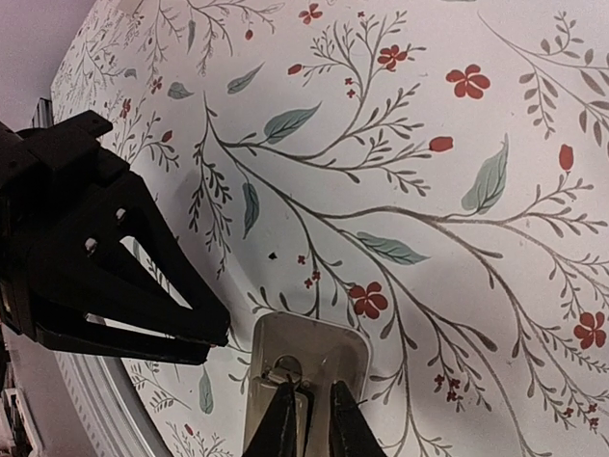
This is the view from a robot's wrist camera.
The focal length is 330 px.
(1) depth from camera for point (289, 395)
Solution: ~82 mm
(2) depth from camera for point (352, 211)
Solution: ~131 mm
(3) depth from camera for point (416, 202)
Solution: ~119 mm
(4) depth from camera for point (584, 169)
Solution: ~86 mm
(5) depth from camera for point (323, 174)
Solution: ~139 mm
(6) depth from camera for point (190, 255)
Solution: ~177 mm
